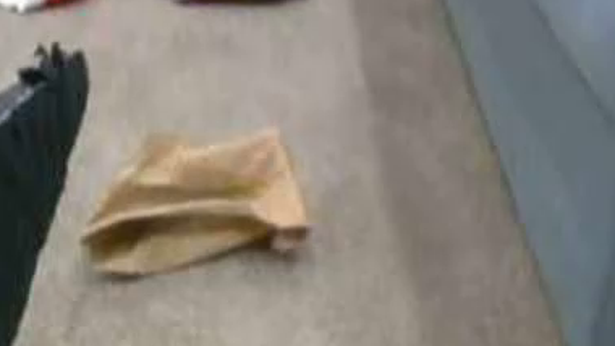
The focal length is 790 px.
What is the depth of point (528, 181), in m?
0.729
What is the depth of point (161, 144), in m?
0.668
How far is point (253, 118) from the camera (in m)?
0.860
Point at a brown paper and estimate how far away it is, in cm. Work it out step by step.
Pixel: (191, 204)
Edge pixels: (95, 214), (295, 179)
Apparent size = sqrt((295 - 95)**2 + (214 - 179)**2) = 203 px
True size ~ 17.0 cm
Depth = focal length * true size / apparent size = 790 * 17.0 / 203 = 66.2 cm
